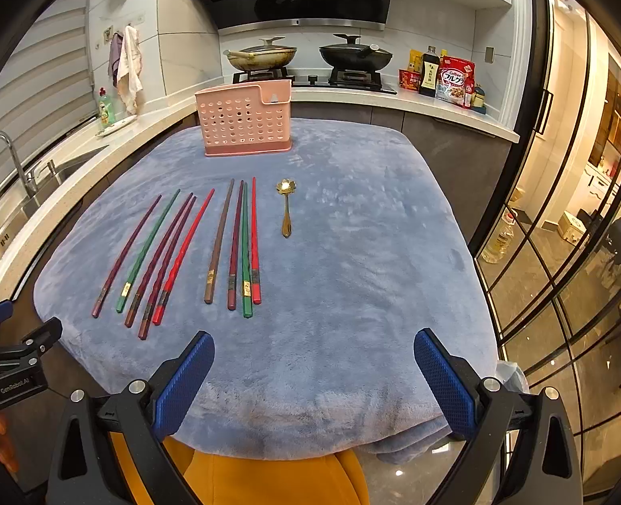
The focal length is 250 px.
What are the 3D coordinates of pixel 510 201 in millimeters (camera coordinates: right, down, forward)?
(1015, -275, 943)

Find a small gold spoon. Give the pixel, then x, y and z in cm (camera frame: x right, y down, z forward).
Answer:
(286, 208), at (-3.3, -6.1, 33.6)

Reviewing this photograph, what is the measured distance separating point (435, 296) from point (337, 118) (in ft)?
2.570

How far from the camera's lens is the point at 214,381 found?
0.582ft

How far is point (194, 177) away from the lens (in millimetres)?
407

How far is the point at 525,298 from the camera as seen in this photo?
103.7 cm

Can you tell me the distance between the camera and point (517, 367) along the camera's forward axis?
0.540 m

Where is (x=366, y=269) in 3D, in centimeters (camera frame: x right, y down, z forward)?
(6.1, 1.9, 26.4)

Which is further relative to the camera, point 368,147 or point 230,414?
point 368,147

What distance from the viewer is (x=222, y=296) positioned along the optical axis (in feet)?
0.781

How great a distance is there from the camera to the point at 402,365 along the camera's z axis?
18.9 cm

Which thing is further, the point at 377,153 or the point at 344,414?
the point at 377,153

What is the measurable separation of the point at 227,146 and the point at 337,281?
0.378 metres

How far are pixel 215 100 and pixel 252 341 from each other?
0.427 metres

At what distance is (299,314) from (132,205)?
367 mm

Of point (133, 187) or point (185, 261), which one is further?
point (133, 187)

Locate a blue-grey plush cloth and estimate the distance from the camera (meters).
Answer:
[354, 276], 0.258 meters

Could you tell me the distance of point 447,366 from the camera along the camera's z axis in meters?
0.075

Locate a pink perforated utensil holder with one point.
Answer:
(245,117)

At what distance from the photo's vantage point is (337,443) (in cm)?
17.5
